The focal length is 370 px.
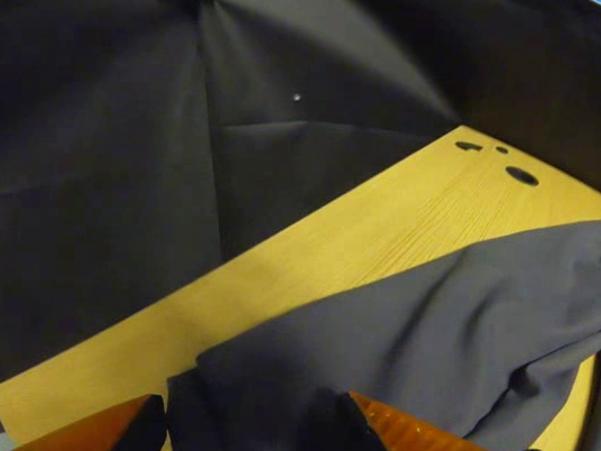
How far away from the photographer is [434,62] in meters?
0.534

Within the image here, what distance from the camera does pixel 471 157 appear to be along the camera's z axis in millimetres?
492

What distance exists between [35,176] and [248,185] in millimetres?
355

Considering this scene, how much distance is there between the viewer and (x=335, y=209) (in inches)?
13.05

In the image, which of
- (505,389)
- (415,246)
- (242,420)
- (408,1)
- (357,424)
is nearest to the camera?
(357,424)

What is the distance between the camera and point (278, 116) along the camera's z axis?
58.6 cm

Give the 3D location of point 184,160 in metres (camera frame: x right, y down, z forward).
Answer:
(-0.186, -0.121, 0.552)

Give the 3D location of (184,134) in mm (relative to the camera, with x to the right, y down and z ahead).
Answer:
(-180, -167, 531)

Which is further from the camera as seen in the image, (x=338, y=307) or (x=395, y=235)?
(x=395, y=235)

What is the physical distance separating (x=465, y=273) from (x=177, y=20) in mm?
527

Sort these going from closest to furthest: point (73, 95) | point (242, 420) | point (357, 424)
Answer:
point (357, 424), point (242, 420), point (73, 95)

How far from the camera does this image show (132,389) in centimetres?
15.7

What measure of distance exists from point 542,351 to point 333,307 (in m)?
0.158

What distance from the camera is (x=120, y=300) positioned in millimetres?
572

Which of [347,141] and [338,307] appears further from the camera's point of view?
[347,141]

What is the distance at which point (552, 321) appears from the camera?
217 mm

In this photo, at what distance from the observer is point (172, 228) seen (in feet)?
1.932

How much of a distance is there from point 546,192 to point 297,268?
16.26 inches

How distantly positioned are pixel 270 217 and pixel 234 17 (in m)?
0.411

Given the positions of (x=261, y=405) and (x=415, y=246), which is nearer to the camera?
(x=261, y=405)

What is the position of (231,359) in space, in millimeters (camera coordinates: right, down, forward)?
(-36, 82, 178)

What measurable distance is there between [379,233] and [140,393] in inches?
9.10

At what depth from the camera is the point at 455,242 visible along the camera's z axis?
0.307 meters
